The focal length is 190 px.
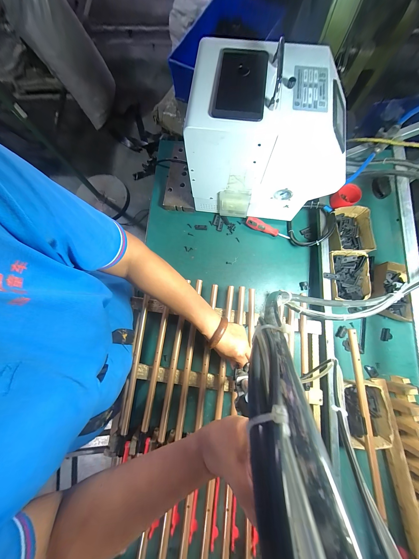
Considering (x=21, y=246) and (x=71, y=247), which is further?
(x=71, y=247)

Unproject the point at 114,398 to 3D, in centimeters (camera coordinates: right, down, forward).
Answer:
(-19.6, 24.6, 39.0)

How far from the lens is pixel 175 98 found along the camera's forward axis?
101.3 centimetres

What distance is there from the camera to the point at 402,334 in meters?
0.52

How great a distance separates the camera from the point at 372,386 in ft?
1.51

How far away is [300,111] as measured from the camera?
13.25 inches

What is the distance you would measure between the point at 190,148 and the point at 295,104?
201mm

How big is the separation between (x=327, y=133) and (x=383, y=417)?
64.9 centimetres

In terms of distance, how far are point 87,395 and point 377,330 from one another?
69.3cm

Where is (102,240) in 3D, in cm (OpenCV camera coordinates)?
(-15.2, -5.5, 26.8)

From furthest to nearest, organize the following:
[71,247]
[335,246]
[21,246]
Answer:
[335,246] > [71,247] > [21,246]

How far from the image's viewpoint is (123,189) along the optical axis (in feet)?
5.32

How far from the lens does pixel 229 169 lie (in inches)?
16.37

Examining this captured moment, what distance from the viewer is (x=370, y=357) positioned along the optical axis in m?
0.52

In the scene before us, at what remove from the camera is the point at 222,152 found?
37.2 cm

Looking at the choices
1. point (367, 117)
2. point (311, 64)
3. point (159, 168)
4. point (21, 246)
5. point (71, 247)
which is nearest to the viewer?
point (21, 246)

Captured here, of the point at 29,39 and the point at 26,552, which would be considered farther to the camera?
the point at 29,39

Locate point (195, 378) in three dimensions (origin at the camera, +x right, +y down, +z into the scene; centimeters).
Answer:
(-3.4, 24.4, 46.5)

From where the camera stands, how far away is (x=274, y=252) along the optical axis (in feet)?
1.92

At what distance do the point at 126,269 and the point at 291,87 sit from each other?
440 mm

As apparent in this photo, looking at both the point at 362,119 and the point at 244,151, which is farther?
the point at 362,119

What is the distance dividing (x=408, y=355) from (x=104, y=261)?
774 millimetres

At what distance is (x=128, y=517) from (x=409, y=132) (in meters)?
0.88
